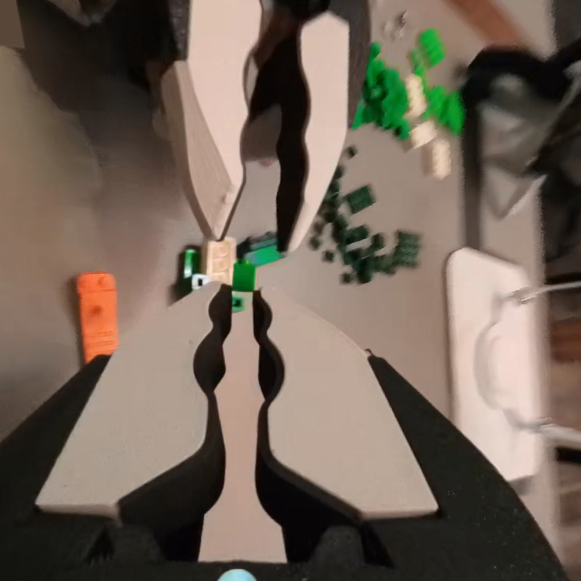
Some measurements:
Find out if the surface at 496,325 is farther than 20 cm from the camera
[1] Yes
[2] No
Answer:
1
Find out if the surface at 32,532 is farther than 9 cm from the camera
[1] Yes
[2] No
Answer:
2
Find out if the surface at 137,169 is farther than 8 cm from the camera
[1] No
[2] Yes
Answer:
2
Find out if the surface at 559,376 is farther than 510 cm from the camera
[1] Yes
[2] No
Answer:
2
